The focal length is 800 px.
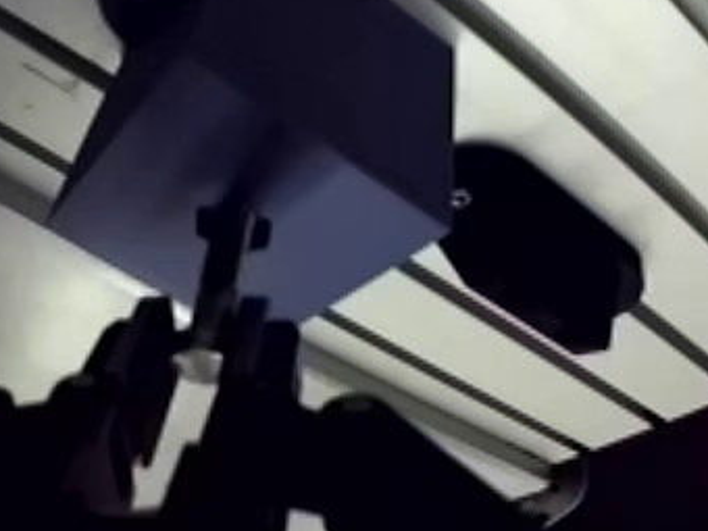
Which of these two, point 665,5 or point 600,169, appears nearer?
point 665,5

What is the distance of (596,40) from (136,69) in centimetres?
13.0

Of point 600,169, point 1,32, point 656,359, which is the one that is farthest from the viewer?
point 656,359

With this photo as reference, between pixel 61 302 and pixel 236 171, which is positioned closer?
pixel 236 171

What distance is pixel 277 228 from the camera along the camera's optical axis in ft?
0.624

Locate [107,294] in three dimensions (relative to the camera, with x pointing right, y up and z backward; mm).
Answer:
(-106, -13, -332)

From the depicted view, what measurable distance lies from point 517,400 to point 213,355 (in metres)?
0.253

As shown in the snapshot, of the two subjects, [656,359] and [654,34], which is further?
[656,359]

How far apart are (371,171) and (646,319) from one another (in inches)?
8.03

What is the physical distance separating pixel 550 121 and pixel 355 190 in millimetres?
97

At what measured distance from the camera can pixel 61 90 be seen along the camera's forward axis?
255mm

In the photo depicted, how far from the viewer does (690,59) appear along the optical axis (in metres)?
0.220

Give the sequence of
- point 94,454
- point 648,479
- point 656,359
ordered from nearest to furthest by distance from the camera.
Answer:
point 94,454, point 656,359, point 648,479

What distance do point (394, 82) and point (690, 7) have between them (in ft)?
0.314

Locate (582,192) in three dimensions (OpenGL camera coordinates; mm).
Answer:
(79, 25, -269)

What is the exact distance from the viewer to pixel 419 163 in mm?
190

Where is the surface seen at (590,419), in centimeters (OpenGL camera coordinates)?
(12.3, -8.0, -39.8)

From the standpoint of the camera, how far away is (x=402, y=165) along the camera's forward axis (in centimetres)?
18.5

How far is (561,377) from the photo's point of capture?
36.9 cm

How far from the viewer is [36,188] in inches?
11.83

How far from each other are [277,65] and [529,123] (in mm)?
108

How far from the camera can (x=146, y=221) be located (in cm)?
19.3

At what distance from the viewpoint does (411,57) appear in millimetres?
208
